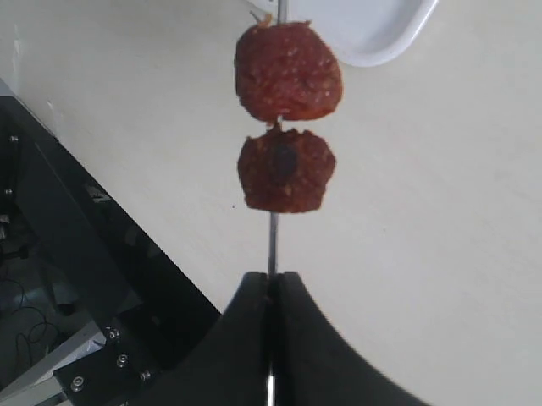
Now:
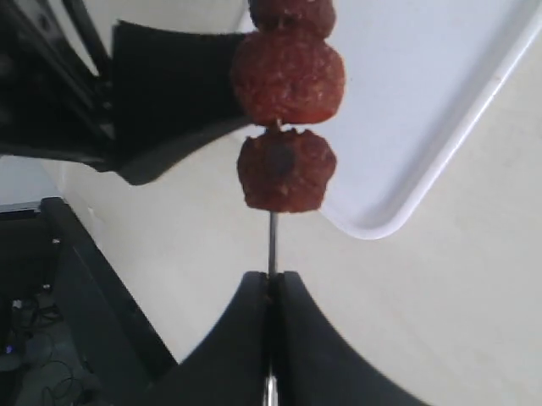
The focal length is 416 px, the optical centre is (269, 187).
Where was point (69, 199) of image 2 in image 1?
[23, 95]
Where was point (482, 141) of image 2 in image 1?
out of view
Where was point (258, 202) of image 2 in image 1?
moved
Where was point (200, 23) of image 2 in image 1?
out of view
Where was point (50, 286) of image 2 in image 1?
[12, 191]
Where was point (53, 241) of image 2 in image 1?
[11, 139]
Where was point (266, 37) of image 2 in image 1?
moved
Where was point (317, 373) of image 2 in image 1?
on the gripper
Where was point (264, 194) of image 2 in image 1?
moved
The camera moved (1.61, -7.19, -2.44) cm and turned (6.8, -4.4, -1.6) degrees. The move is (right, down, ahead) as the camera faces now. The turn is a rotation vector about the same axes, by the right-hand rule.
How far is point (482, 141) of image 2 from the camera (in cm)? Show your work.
In image 1: out of view, so can't triangulate
Depth ≈ 21.5 cm
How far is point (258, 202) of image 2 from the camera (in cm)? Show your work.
In image 1: it moved, so can't triangulate
Depth ≈ 10.4 cm
